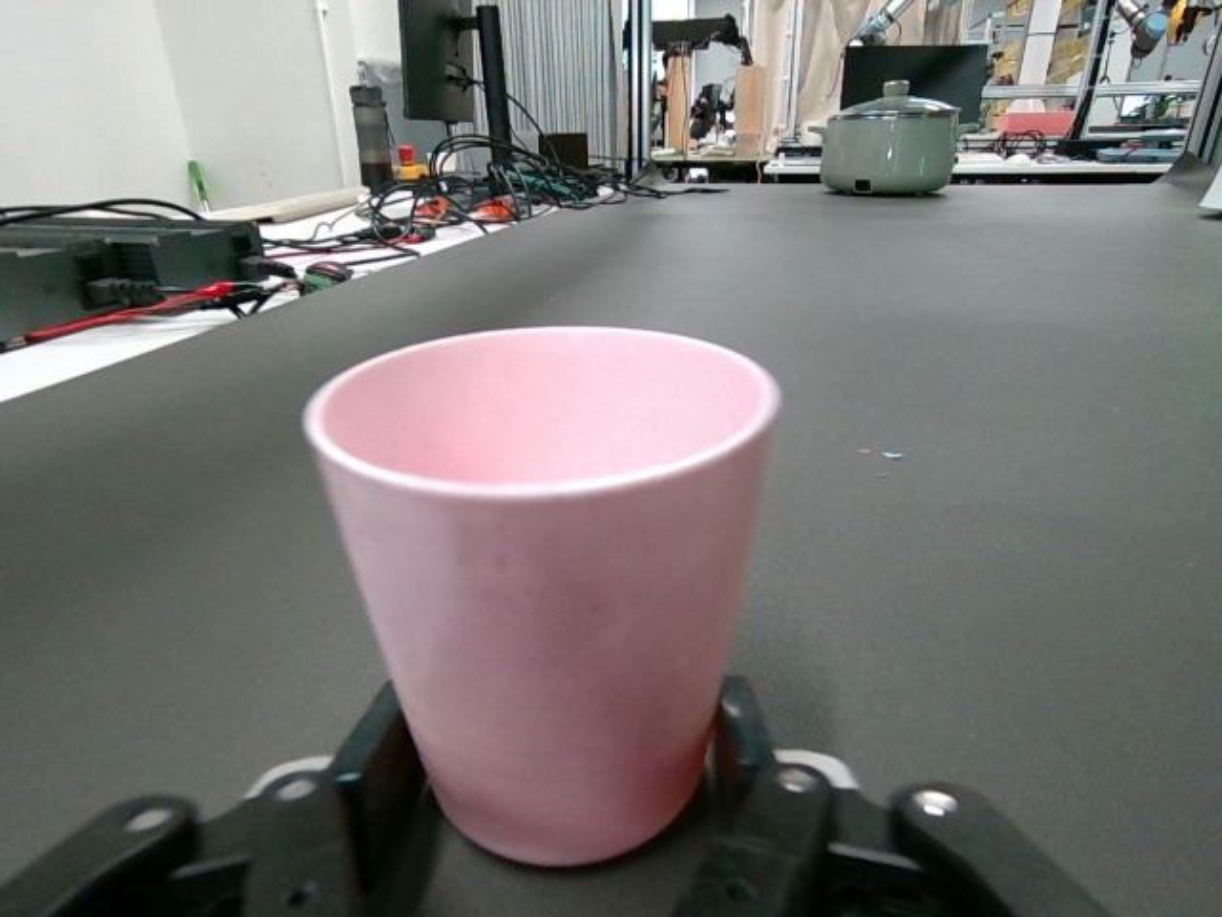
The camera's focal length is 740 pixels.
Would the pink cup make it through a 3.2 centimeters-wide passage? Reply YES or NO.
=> NO.
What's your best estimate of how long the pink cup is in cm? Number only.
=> 9.6
